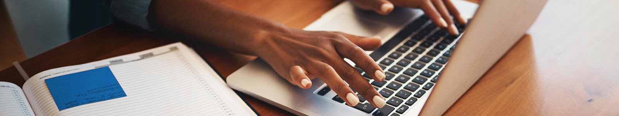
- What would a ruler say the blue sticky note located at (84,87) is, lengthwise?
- Approximately 74 mm.
